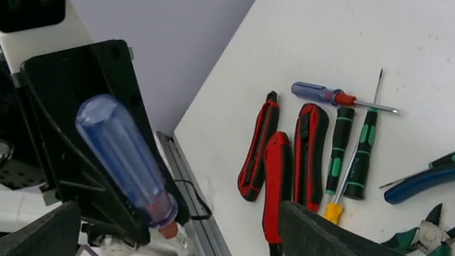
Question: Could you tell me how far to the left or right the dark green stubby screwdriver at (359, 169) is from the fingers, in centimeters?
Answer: right by 18.1

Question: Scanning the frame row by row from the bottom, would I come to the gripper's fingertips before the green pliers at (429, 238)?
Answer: No

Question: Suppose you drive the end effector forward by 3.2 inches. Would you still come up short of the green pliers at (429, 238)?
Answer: No

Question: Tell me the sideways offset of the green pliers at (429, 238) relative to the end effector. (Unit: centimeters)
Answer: right by 20.2

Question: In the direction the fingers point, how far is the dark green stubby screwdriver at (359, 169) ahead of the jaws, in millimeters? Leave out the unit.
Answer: 147

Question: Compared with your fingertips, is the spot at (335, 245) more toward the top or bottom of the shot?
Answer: Bottom

